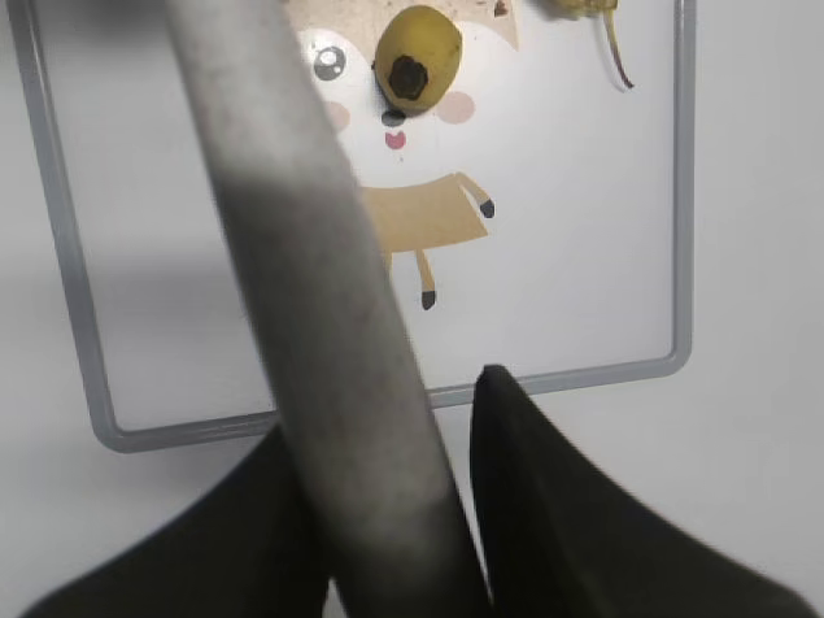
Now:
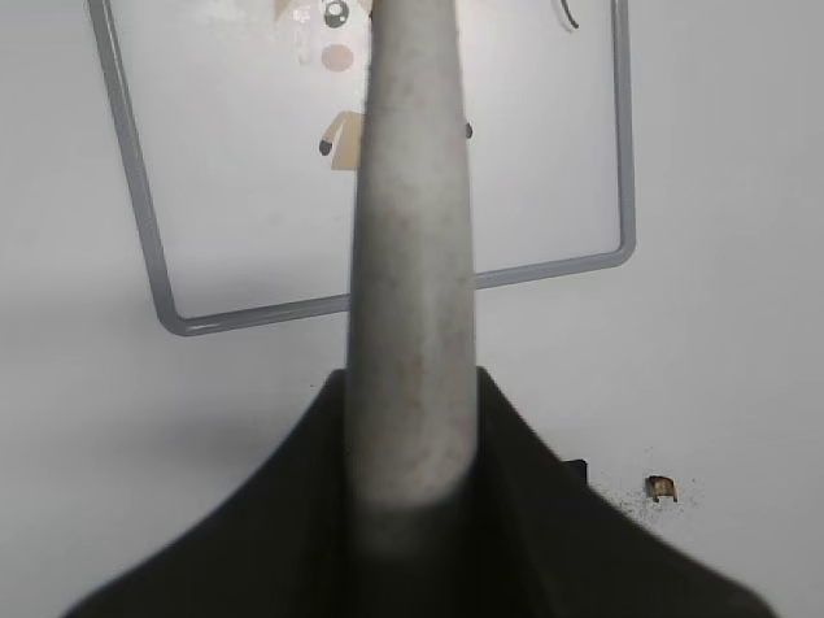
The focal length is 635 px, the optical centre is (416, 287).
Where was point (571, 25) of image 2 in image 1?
[624, 84]
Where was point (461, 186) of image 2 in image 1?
moved
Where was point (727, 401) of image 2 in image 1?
[789, 532]
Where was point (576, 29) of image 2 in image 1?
[631, 89]
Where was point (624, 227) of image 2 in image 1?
[679, 329]
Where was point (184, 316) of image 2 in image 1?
[127, 429]
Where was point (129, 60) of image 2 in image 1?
[62, 114]
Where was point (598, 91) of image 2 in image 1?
[655, 165]
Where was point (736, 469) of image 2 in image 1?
hidden
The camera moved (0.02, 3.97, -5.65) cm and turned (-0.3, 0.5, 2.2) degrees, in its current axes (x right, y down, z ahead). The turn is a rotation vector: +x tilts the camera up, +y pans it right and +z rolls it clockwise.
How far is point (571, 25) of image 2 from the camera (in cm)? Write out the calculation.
In image 1: (624, 84)
Lens distortion: small
Corrected for the turn = (624, 84) rotated by (0.3, -0.5, -2.2) degrees = (610, 73)
Disparity in y = 73 - 25 = 48 px
Pixels from centre = 73 - 287 = -214 px
Depth = (focal length * move down - pixels from centre * move ahead) / disparity = (635 * 3.97 - (-214) * (-5.65)) / 48 = (2520.95 - 1209.1) / 48 = 1311.85 / 48 = 27.3 cm
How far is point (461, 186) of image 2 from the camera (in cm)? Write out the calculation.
In image 1: it moved, so can't triangulate
Depth ~ 9.1 cm
